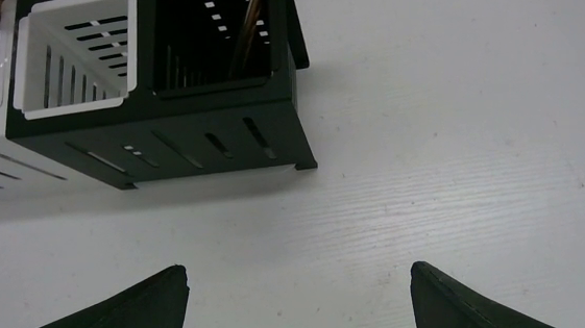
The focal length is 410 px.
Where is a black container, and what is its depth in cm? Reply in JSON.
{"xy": [189, 122], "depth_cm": 25.9}
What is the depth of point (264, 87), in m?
0.243
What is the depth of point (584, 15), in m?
0.361
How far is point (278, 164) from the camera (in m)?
0.349
